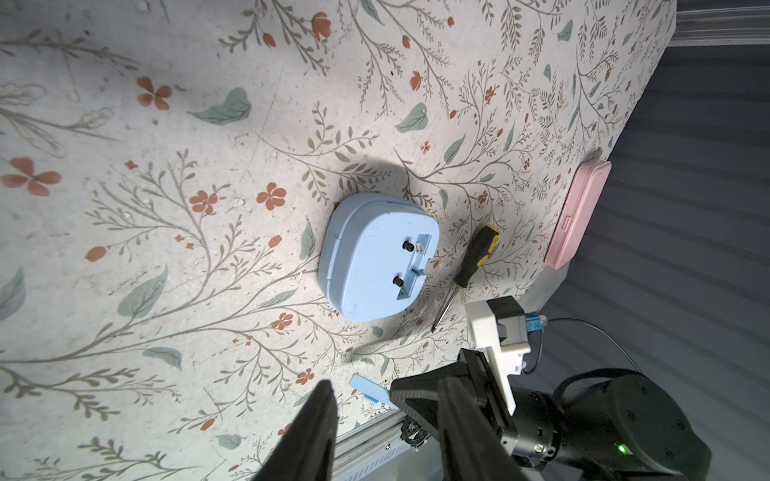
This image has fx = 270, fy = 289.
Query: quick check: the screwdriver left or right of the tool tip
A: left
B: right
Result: B
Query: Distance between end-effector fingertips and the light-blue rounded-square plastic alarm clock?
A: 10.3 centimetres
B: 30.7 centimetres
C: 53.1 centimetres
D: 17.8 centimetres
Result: A
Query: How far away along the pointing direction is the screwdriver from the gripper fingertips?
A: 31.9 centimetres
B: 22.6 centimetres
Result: B
